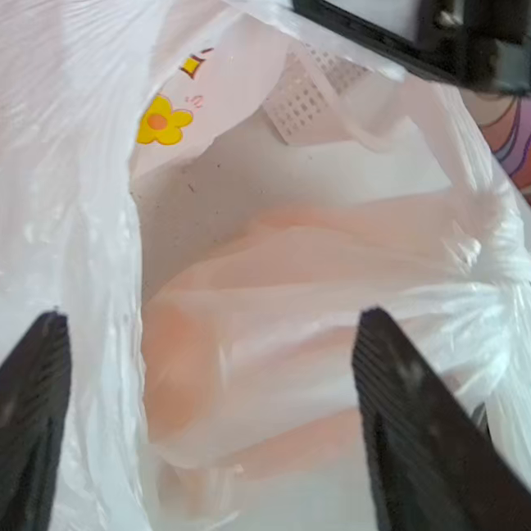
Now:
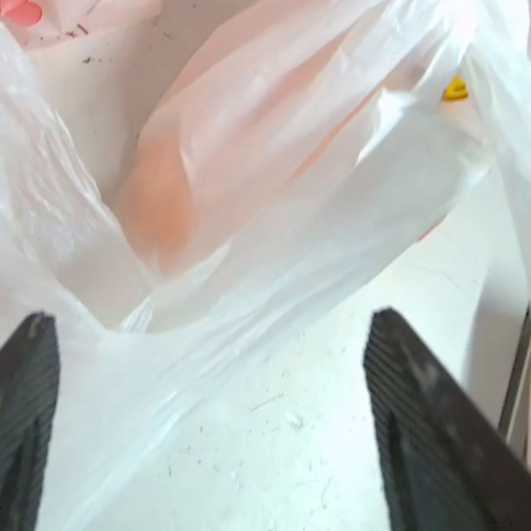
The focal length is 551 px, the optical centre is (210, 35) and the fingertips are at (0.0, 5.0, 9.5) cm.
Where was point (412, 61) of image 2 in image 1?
[455, 373]
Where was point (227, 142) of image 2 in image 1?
[264, 362]
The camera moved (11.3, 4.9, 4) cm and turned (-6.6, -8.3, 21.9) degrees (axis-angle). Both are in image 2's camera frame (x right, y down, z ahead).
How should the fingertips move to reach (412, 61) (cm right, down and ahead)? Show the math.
In image 1: (455, 373)
Lens distortion: small
Corrected for the turn = (455, 373) rotated by (6.6, 8.3, -21.9) degrees = (645, 187)
Parallax in x = 645 - 412 = 233 px
Pixels from centre = 645 - 210 = 435 px
Depth = (focal length * move right - pixels from centre * move ahead) / parallax = (551 * 11.3 - 435 * 4) / 233 = (6226.3 - 1740) / 233 = 4486.3 / 233 = 19.3 cm
Right of the camera = (x - centre x) * depth / focal length = (412 - 210) * 19.3 / 551 = 7.1 cm
Down from the camera = (y - centre y) * depth / focal length = (61 - 35) * 19.3 / 551 = 0.9 cm
Offset = (right, down, depth) - fingertips = (7.1, 0.9, 19.3) - (0.0, 5.0, 9.5) = (7.1, -4.1, 9.8) cm
Between the fingers? no
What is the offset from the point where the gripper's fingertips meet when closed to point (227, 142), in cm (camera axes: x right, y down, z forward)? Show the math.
In image 1: (264, 362)
Lens distortion: small
Corrected for the turn = (264, 362) rotated by (6.6, 8.3, -21.9) degrees = (445, 237)
Parallax in x = 445 - 227 = 218 px
Pixels from centre = 445 - 210 = 235 px
Depth = (focal length * move right - pixels from centre * move ahead) / parallax = (551 * 11.3 - 235 * 4) / 218 = (6226.3 - 940) / 218 = 5286.3 / 218 = 24.2 cm
Right of the camera ≈ 0.8 cm
Down from the camera ≈ 4.4 cm
Offset = (right, down, depth) - fingertips = (0.8, 4.4, 24.2) - (0.0, 5.0, 9.5) = (0.8, -0.6, 14.7) cm
Between the fingers? no
